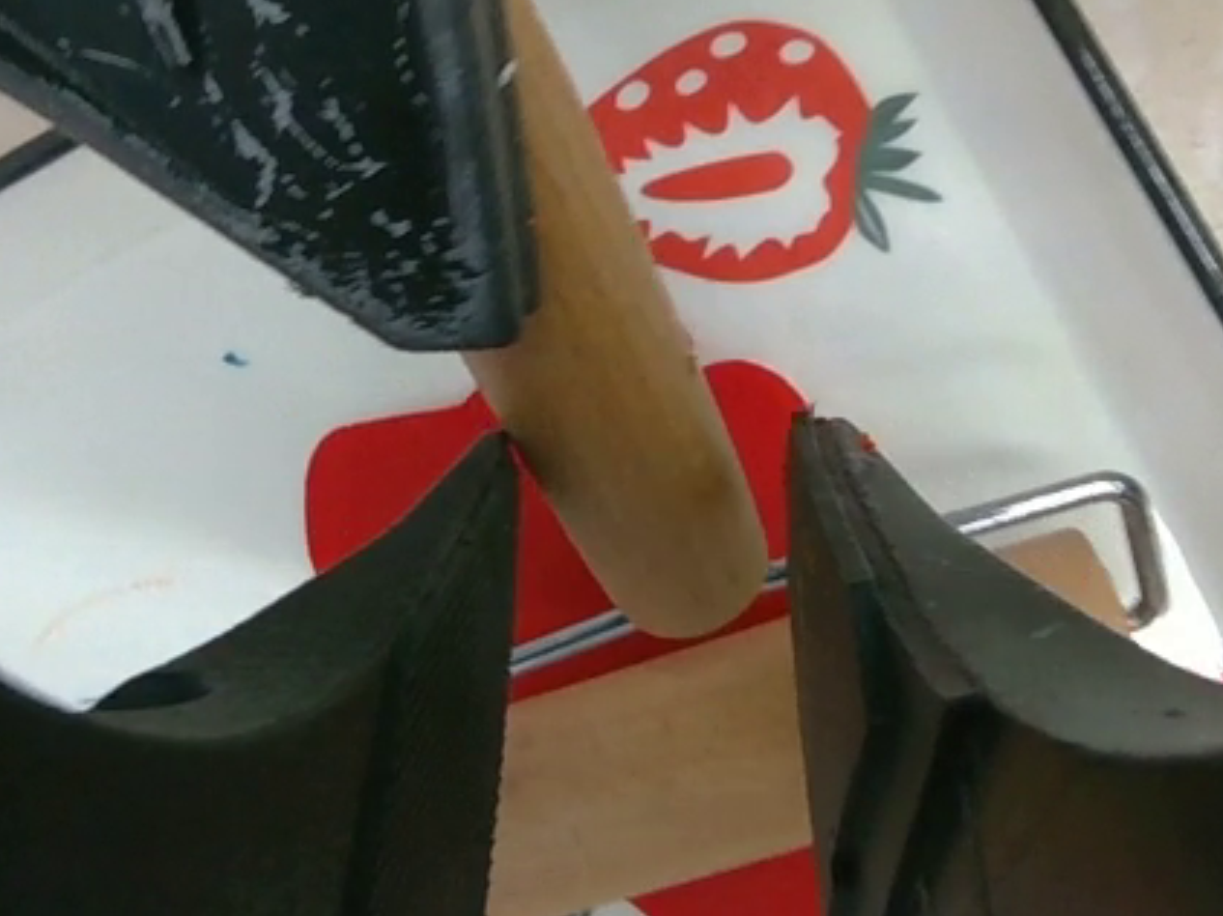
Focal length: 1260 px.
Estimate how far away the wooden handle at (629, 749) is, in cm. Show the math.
Real size ≈ 3.2 cm
Opposite edges: (608, 675), (668, 884)
Size in pixels = sqrt((668 - 608)^2 + (884 - 675)^2) = 217 px
Distance from the camera = focal length * real size / size in pixels = 1260 * 3.2 / 217 = 18.6 cm
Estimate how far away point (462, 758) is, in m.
0.099
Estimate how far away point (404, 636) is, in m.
0.086
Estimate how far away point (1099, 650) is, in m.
0.087
